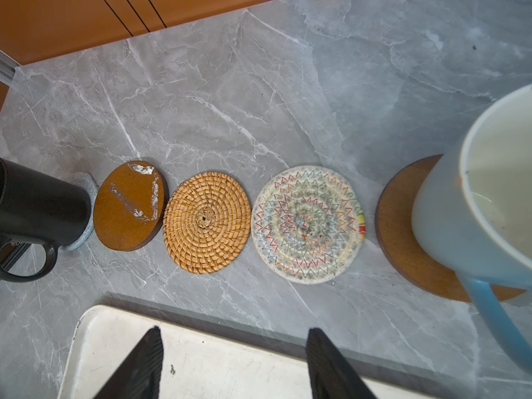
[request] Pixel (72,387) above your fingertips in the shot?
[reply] no
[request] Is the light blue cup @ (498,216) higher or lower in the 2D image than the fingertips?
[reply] higher
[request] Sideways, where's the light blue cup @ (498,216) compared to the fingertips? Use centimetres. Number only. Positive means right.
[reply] 19
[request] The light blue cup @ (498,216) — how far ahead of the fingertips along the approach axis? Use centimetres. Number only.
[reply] 8
